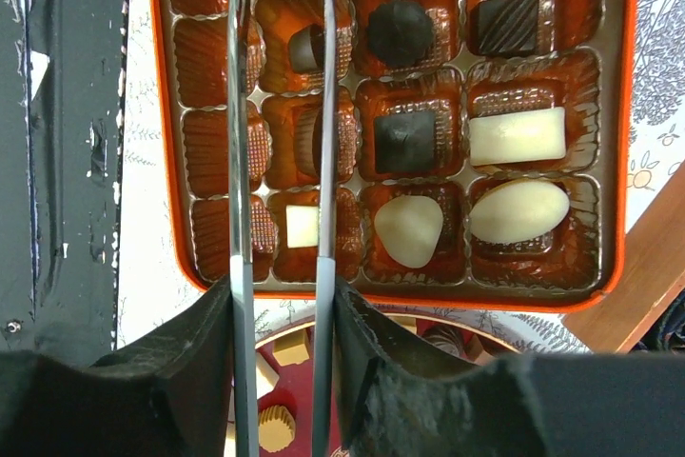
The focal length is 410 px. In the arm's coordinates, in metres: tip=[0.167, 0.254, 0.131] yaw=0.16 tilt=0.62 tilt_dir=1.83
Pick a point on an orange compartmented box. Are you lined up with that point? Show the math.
Orange compartmented box: at (523, 54)
Where the gripper would land if it went straight down: (291, 249)
Offset right in the picture ≈ 0.097 m
Offset up in the picture ≈ 0.084 m
Picture right, in the arm's axes = (cos(yaw), sin(yaw)) = (cos(0.16), sin(0.16)) = (0.987, 0.159)
Picture up, in the arm's axes = (-sin(yaw), cos(yaw)) = (-0.159, 0.987)
Move = offset right × picture right + offset up × picture up = 0.097 × (0.987, 0.159) + 0.084 × (-0.159, 0.987) = (0.082, 0.098) m
Goal = tip + move = (0.167, 0.254) + (0.082, 0.098) = (0.249, 0.352) m
Length of the move = √(0.082² + 0.098²) = 0.128 m
Lined up (within 0.02 m)? 0.128 ≥ 0.02, so no
